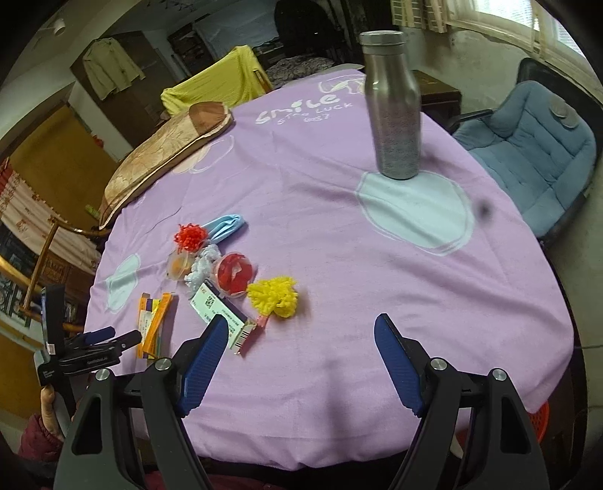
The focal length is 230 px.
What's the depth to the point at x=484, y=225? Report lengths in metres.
The camera is 0.217m from the point at x=484, y=225.
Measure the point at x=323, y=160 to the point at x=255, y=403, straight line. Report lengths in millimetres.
Roughly 367mm in a straight line.
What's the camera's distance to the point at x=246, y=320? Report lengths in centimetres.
Roughly 24.3cm from the viewpoint.
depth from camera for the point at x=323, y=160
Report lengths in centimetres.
Maybe 36.6cm.
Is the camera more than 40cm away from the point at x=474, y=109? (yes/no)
Yes.
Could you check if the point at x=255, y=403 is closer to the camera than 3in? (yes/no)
No.
